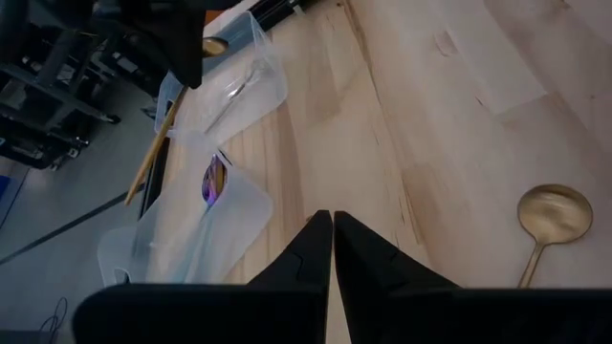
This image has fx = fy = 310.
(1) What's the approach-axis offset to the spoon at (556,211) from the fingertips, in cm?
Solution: 8.8 centimeters
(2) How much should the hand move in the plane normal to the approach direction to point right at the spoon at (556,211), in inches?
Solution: 6.1 inches to the right; 1.5 inches down
